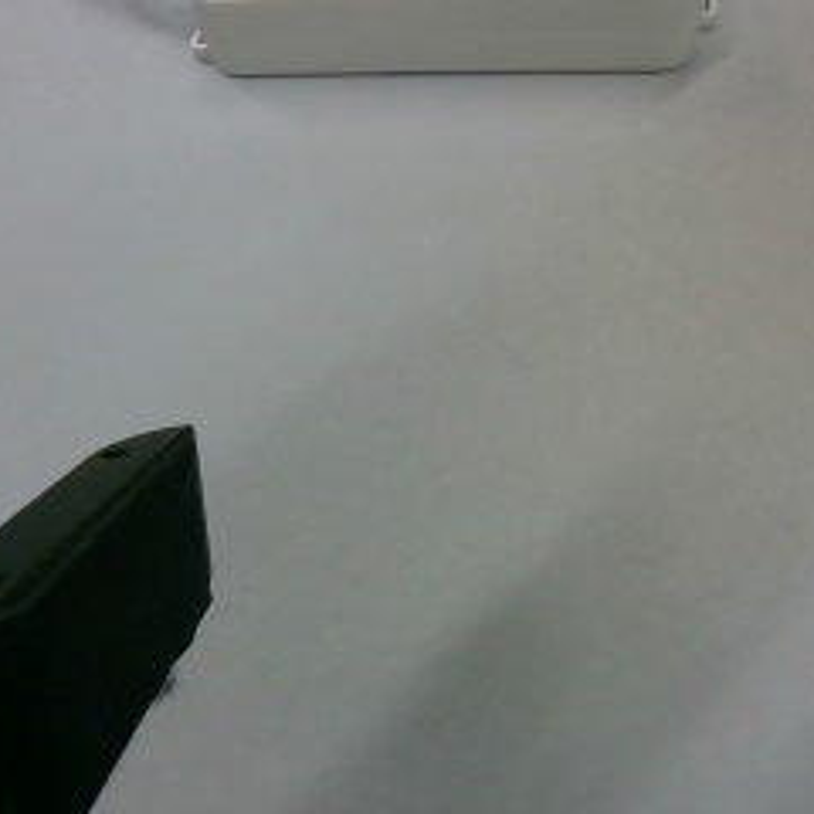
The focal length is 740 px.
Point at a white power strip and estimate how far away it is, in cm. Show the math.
Location: (266, 39)
Edge pixels: (195, 37), (696, 37)
Span in the image = 696 − 195 = 501 px
True span ≈ 16.7 cm
Distance = focal length × true span / span in the image = 740 × 16.7 / 501 = 24.7 cm
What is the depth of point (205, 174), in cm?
23.8
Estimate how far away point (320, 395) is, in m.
0.189
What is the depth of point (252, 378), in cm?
19.4
